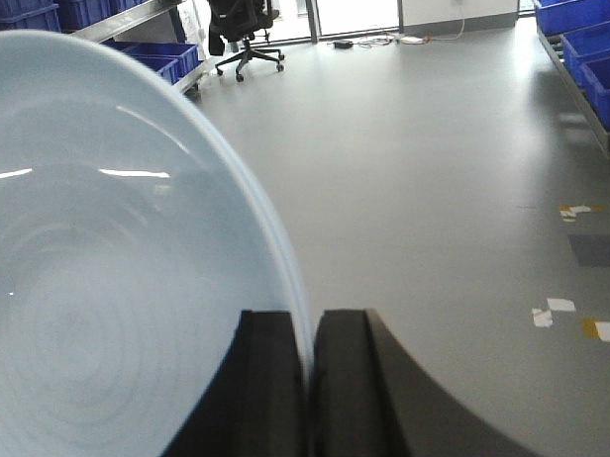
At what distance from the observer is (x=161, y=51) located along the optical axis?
3.21 m

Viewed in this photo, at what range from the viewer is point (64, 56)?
0.467 feet

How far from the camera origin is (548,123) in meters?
2.21

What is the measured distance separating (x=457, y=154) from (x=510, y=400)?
121.9 cm

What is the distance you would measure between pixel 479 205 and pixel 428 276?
0.43 m

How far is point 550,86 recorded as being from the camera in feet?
8.24

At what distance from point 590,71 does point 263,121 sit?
1.70 m

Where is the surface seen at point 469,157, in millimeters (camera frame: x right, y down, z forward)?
(706, -304, 2097)

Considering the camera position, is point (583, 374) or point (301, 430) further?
point (583, 374)

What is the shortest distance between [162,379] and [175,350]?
0.01m

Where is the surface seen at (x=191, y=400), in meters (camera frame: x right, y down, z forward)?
(-0.035, 0.052, 0.153)

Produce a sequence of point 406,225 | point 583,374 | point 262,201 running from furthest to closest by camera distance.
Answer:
point 406,225
point 583,374
point 262,201

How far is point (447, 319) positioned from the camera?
4.647ft

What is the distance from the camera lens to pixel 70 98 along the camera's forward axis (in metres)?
0.16

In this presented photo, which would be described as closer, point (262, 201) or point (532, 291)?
point (262, 201)

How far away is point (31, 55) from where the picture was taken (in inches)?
5.76

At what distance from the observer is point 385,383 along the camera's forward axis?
0.281 feet

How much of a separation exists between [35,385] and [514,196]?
6.115 feet

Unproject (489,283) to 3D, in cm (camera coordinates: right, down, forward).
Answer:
(55.6, 16.5, 148.9)

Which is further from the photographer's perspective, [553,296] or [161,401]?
[553,296]

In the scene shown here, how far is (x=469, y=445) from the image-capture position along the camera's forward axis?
0.223ft

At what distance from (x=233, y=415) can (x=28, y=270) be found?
14.2 centimetres

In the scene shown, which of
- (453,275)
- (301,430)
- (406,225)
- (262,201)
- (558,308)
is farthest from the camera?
(406,225)
